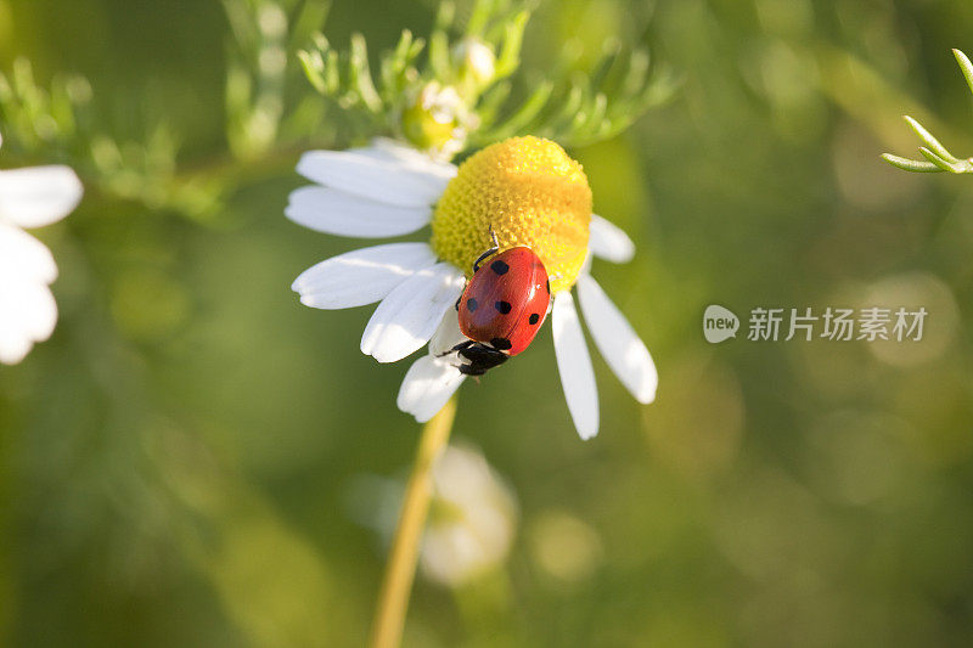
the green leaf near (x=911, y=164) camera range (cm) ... 6.5
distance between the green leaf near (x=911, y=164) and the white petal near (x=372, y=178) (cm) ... 2.9
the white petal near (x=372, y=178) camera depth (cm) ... 7.6
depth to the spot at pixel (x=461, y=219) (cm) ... 7.3
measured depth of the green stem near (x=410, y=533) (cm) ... 7.7
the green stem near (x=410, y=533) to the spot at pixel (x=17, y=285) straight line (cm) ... 2.6
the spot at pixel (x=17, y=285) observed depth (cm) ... 7.3
